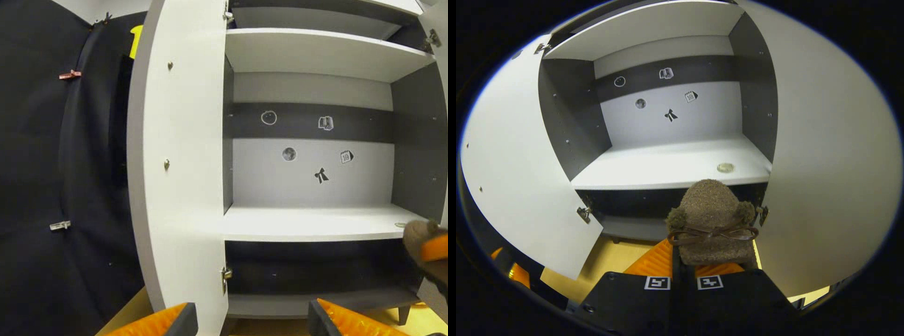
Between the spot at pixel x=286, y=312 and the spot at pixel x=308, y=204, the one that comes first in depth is the spot at pixel x=286, y=312.
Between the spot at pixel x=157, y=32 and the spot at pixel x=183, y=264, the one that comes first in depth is the spot at pixel x=157, y=32.
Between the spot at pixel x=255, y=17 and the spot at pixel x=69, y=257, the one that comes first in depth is the spot at pixel x=255, y=17.
